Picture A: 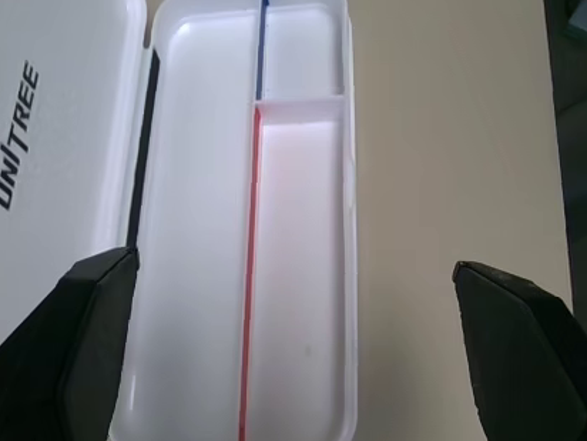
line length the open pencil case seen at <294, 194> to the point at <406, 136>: 5 cm.
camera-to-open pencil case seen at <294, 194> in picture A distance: 22 cm.
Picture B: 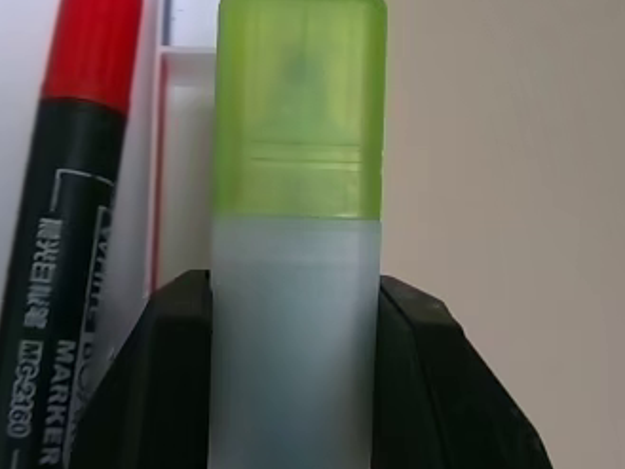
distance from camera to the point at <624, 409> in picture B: 15 cm.
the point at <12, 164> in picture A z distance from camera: 18 cm.
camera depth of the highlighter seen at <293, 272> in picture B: 11 cm.
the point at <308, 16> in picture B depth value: 11 cm.
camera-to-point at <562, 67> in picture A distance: 118 cm.
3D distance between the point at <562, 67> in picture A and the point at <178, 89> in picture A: 113 cm.
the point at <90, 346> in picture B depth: 14 cm.
